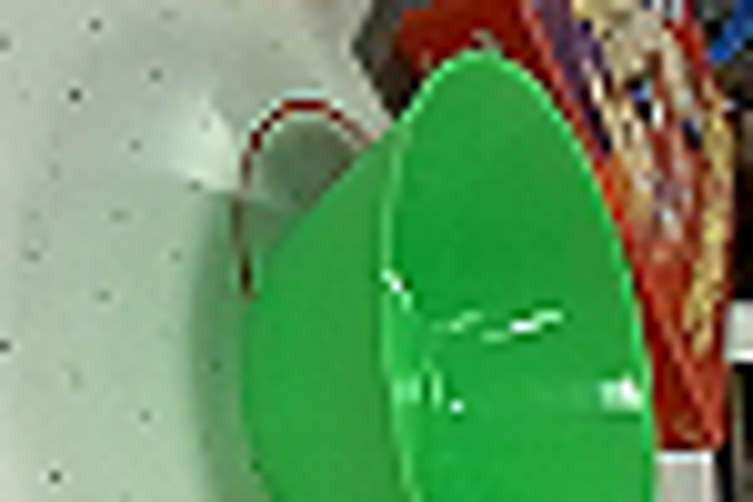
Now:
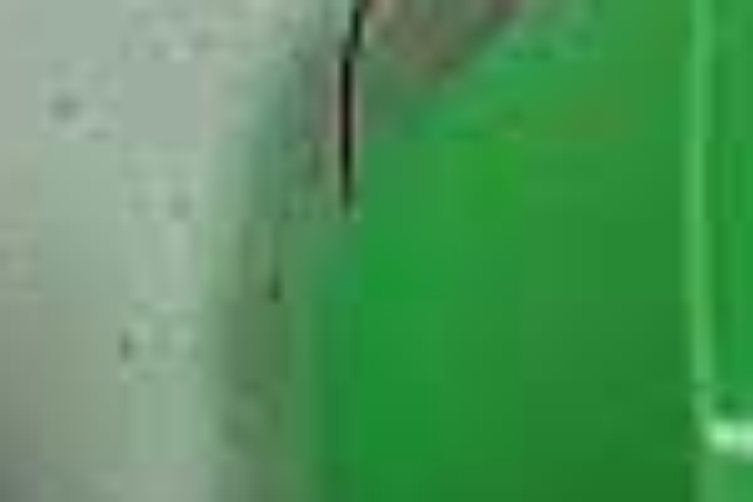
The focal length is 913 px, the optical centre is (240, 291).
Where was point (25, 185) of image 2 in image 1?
[89, 342]
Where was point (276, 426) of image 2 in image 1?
[227, 438]
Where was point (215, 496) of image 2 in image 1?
[201, 481]
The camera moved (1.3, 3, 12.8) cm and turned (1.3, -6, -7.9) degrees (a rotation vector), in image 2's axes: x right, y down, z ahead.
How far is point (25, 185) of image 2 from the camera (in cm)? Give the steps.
Same point in image 1: (89, 342)
Lens distortion: small
With the camera's turn undone = (89, 342) rotated by (-1.3, 6, 7.9) degrees = (179, 348)
Disparity in y = 348 - 185 = 163 px
Pixels from centre = 348 - 291 = 57 px
Depth = (focal length × move down - pixels from centre × move ahead) / disparity = (913 × 3 - 57 × 12.8) / 163 = (2739 - 729.6) / 163 = 2009.4 / 163 = 12.3 cm
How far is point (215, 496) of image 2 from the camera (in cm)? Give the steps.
Same point in image 1: (201, 481)
Lens distortion: small
With the camera's turn undone = (201, 481) rotated by (-1.3, 6, 7.9) degrees = (269, 502)
Disparity in x = 269 - 215 = 54 px
Pixels from centre = 269 - 240 = 29 px
Depth = (focal length × move right - pixels from centre × move ahead) / disparity = (913 × 1.3 - 29 × 12.8) / 54 = (1186.9 - 371.2) / 54 = 815.7 / 54 = 15.1 cm
